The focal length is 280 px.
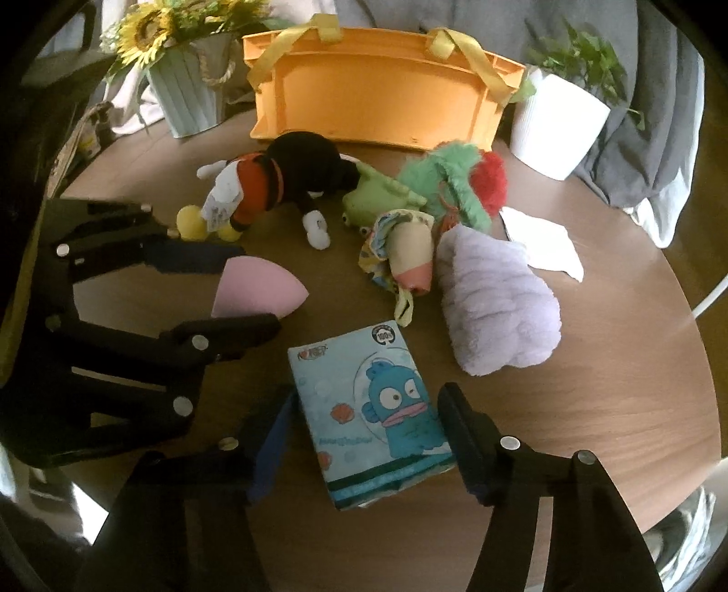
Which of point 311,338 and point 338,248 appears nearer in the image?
point 311,338

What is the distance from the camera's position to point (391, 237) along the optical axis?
5.92 inches

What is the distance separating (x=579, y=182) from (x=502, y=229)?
31.2 cm

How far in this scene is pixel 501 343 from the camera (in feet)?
0.38

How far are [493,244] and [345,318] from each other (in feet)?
0.30

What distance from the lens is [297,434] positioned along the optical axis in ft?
0.39

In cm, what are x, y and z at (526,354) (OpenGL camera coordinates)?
(7.7, -2.0, -12.0)

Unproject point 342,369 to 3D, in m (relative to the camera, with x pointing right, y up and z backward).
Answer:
(-0.011, -0.023, -0.111)

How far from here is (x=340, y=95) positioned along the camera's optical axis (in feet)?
0.73

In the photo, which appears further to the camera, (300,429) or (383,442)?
(300,429)

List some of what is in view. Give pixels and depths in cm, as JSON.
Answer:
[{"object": "blue cartoon-printed tissue pack", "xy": [371, 410], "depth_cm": 10.2}]

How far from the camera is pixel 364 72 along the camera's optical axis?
19.9 centimetres

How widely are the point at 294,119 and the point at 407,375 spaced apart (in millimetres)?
295

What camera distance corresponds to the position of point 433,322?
15.9 cm

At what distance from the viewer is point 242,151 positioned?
0.855ft

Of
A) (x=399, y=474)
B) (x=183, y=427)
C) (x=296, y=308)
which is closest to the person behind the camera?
(x=183, y=427)

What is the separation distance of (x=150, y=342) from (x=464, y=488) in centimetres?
14.7

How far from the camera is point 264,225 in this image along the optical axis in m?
0.19
